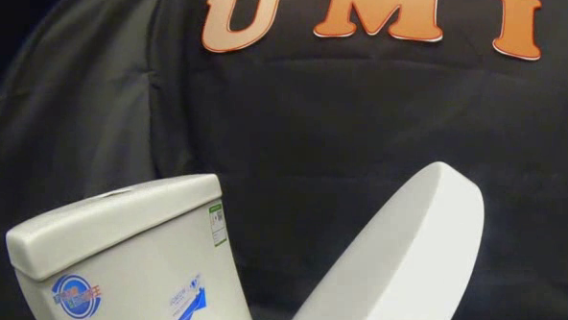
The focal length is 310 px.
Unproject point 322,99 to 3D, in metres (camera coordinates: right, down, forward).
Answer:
(0.118, -0.234, 1.041)

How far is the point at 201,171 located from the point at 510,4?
54.19 inches

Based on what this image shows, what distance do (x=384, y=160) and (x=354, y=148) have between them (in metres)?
0.111

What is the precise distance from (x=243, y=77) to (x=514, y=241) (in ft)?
4.034

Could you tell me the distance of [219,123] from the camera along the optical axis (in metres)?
1.224

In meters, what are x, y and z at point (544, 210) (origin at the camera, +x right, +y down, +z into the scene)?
(0.867, 0.169, 0.759)

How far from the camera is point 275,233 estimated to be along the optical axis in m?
1.185

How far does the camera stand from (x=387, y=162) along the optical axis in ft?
3.205

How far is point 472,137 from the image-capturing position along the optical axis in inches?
33.64

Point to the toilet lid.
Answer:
(385, 274)

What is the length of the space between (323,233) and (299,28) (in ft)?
2.843

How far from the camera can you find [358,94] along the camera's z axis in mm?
990

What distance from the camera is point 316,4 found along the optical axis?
1018 mm

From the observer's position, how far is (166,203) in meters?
0.412

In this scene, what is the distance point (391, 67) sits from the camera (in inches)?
36.91

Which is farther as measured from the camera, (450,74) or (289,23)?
(289,23)

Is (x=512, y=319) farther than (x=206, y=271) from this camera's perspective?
Yes

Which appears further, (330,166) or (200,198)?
(330,166)

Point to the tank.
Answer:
(126, 283)
